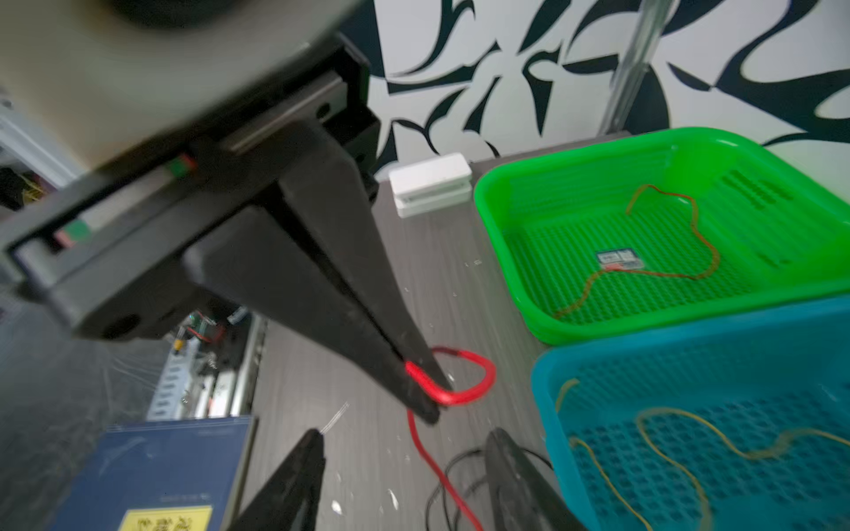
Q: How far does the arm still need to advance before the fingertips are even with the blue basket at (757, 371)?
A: 16.5 centimetres
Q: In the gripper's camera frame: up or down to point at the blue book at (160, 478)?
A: down
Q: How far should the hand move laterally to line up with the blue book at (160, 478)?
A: 27.7 centimetres to the left
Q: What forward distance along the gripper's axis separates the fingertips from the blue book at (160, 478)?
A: 13.2 centimetres
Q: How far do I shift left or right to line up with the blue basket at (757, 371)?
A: 34.9 centimetres to the right
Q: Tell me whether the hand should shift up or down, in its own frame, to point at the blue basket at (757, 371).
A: down
